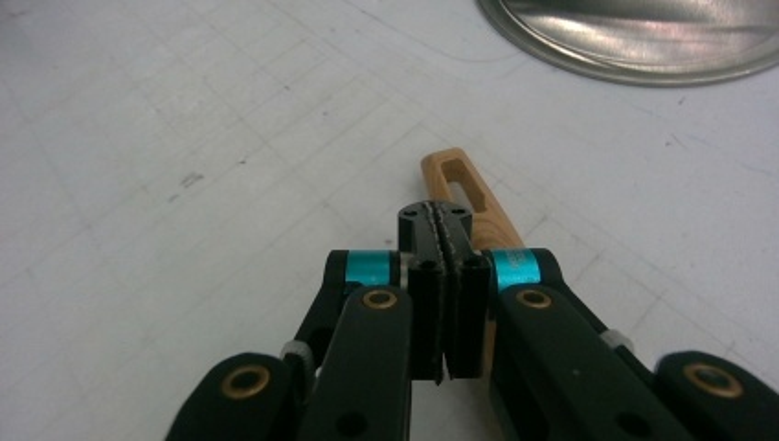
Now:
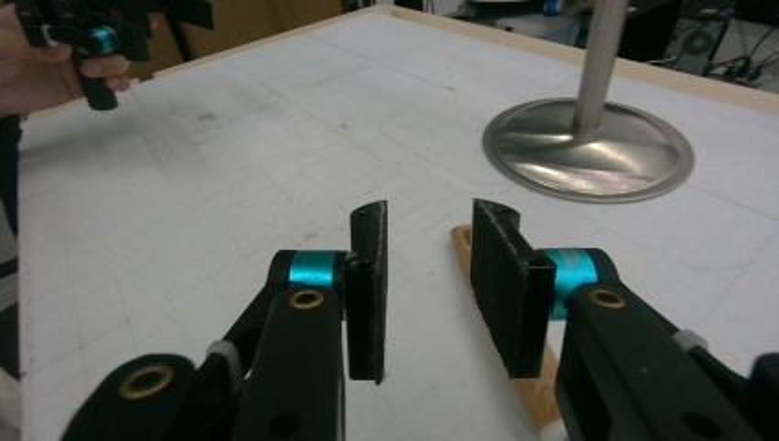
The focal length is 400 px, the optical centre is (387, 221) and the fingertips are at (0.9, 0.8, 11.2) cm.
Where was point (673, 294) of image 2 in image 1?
out of view
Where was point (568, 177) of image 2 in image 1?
[621, 40]
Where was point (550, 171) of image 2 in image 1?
[589, 31]
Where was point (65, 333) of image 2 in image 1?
out of view
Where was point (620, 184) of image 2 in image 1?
[712, 51]
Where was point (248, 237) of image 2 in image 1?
[92, 190]
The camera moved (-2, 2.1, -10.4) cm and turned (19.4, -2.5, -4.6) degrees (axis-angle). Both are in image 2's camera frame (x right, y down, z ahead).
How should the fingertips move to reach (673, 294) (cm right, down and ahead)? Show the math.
Same point in image 1: out of view, so can't triangulate
Estimated depth ~ 19.8 cm
Right of the camera ~ 14.3 cm
Down from the camera ~ 3.7 cm
Offset = (right, down, depth) - fingertips = (14.3, 3.7, 19.8) - (0.9, 0.8, 11.2) = (13.4, 2.9, 8.6) cm
Is that point where the fingertips would close? no
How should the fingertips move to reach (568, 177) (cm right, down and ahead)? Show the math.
Same point in image 1: (621, 40)
Lens distortion: small
Without the rotation = (621, 40) rotated by (-19.4, 2.5, 4.6) degrees = (633, 202)
Shift in x = 633 - 568 = 65 px
Pixels from centre = 633 - 387 = 246 px
Depth = (focal length * move right - pixels from centre * move ahead) / shift = (400 * (-2) - 246 * (-10.4)) / 65 = (-800 - (-2558.4)) / 65 = 1758.4 / 65 = 27.1 cm
Right of the camera = (x - centre x) * depth / focal length = (568 - 387) * 27.1 / 400 = 12.3 cm
Down from the camera = (y - centre y) * depth / focal length = (177 - 221) * 27.1 / 400 = -3.0 cm
Offset = (right, down, depth) - fingertips = (12.3, -3.0, 27.1) - (0.9, 0.8, 11.2) = (11.4, -3.8, 15.9) cm
Is that point where the fingertips would close? no
